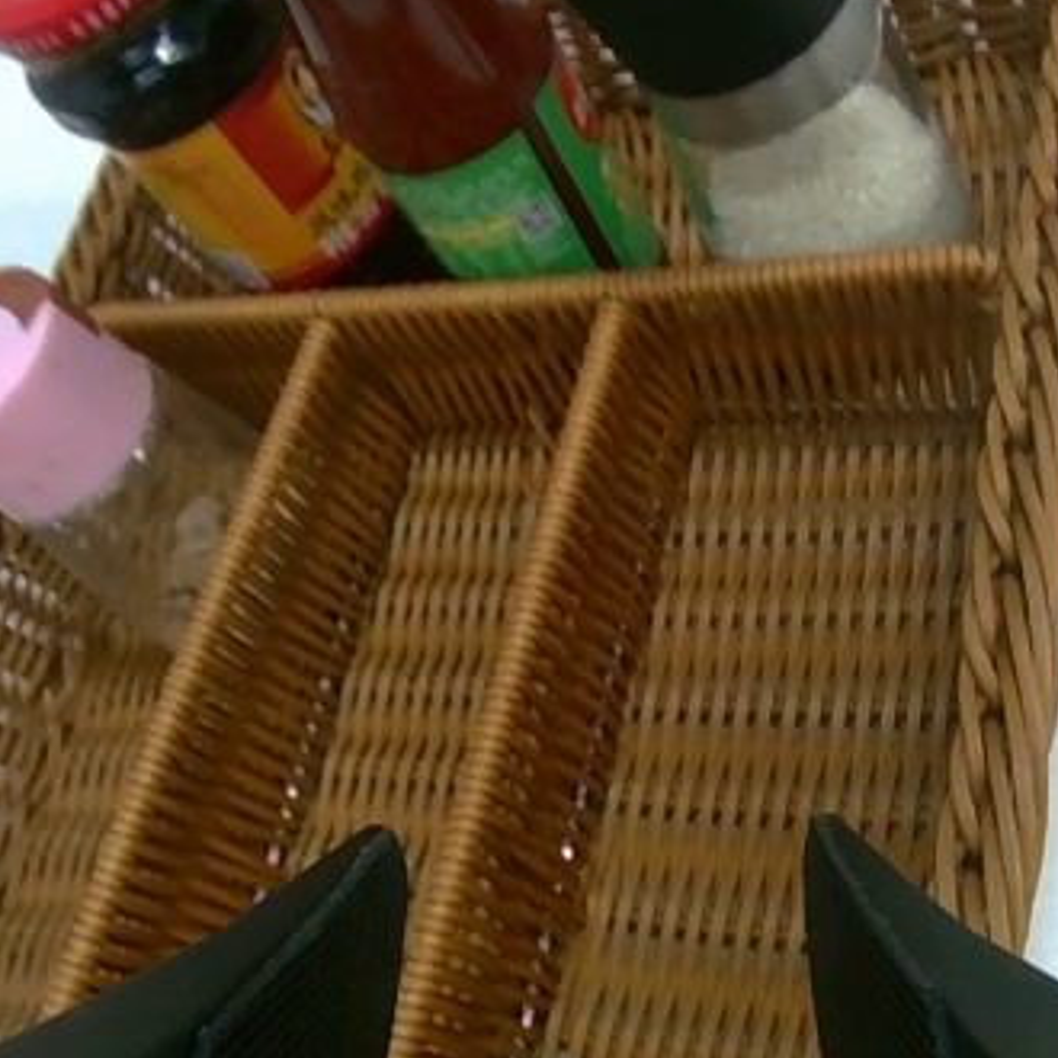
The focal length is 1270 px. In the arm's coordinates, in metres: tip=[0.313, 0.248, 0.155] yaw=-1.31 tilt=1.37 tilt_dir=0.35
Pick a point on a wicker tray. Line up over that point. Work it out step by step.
Wicker tray: pixel (613, 578)
Where the gripper would land: (864, 1054)
Gap right in the image: about -0.042 m
Gap up in the image: about 0.106 m
Image right, in the arm's axes = (cos(yaw), sin(yaw)) = (cos(-1.31), sin(-1.31)) = (0.258, -0.966)
Image up, in the arm's axes = (-sin(yaw), cos(yaw)) = (0.966, 0.258)
Move = gap right * image right + gap up * image up = -0.042 * (0.258, -0.966) + 0.106 * (0.966, 0.258) = (0.092, 0.068) m
Target = tip + move = (0.313, 0.248) + (0.092, 0.068) = (0.405, 0.316) m
Length of the move = sqrt(0.092^2 + 0.068^2) = 0.114 m
Lined up to begin with (within 0.02 m)? 0.114 >= 0.02, so no
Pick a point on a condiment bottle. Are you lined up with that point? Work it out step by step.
Condiment bottle: pixel (450, 84)
Where the gripper would land: (864, 1054)
Gap right in the image: about -0.045 m
Gap up in the image: about 0.182 m
Image right, in the arm's axes = (cos(yaw), sin(yaw)) = (cos(-1.31), sin(-1.31)) = (0.258, -0.966)
Image up, in the arm's axes = (-sin(yaw), cos(yaw)) = (0.966, 0.258)
Move = gap right * image right + gap up * image up = -0.045 * (0.258, -0.966) + 0.182 * (0.966, 0.258) = (0.164, 0.090) m
Target = tip + move = (0.313, 0.248) + (0.164, 0.090) = (0.477, 0.338) m
Length of the move = sqrt(0.164^2 + 0.090^2) = 0.187 m
Lined up (within 0.02 m)? 0.187 >= 0.02, so no
